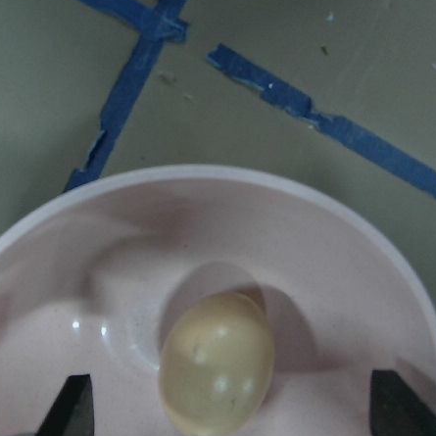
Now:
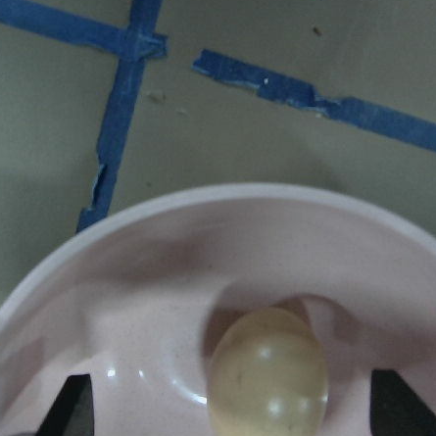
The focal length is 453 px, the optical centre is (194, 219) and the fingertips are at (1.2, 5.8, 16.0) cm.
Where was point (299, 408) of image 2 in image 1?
[244, 386]
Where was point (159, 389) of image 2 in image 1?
[114, 353]
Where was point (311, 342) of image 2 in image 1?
[265, 329]
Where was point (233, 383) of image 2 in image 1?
[188, 353]
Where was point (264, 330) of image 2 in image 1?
[224, 311]
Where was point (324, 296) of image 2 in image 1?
[283, 292]
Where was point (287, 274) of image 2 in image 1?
[254, 266]
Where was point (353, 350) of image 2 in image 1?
[299, 345]
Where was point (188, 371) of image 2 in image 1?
[144, 341]
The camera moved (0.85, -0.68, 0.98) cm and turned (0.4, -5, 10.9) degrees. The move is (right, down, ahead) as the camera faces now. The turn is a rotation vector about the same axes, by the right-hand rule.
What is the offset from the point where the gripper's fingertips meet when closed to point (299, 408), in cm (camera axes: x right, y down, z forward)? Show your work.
In image 1: (244, 386)
Lens distortion: small
Corrected for the turn = (244, 386) rotated by (-0.4, 5, -10.9) degrees = (316, 376)
Disparity in y = 376 - 408 = -32 px
Pixels from centre = 376 - 219 = 157 px
Depth = (focal length * move down - pixels from centre * move ahead) / disparity = (453 * (-0.68) - 157 * 0.98) / (-32) = (-308.04 - 153.86) / (-32) = -461.9 / (-32) = 14.4 cm
Right of the camera = (x - centre x) * depth / focal length = (299 - 194) * 14.4 / 453 = 3.3 cm
Down from the camera = (y - centre y) * depth / focal length = (408 - 219) * 14.4 / 453 = 6.0 cm
From the fingertips = (right, down, depth) - fingertips = (3.3, 6.0, 14.4) - (1.2, 5.8, 16.0) = (2.1, 0.2, -1.6) cm
Would closing now pinch that exact spot? maybe
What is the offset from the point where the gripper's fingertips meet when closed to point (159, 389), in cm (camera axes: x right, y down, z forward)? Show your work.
In image 1: (114, 353)
Lens distortion: small
Corrected for the turn = (114, 353) rotated by (-0.4, 5, -10.9) degrees = (181, 364)
Disparity in y = 364 - 389 = -25 px
Pixels from centre = 364 - 219 = 145 px
Depth = (focal length * move down - pixels from centre * move ahead) / disparity = (453 * (-0.68) - 145 * 0.98) / (-25) = (-308.04 - 142.1) / (-25) = -450.14 / (-25) = 18.0 cm
Right of the camera = (x - centre x) * depth / focal length = (159 - 194) * 18.0 / 453 = -1.4 cm
Down from the camera = (y - centre y) * depth / focal length = (389 - 219) * 18.0 / 453 = 6.8 cm
From the fingertips = (right, down, depth) - fingertips = (-1.4, 6.8, 18.0) - (1.2, 5.8, 16.0) = (-2.6, 1.0, 2.0) cm
Would closing now pinch that exact spot? no
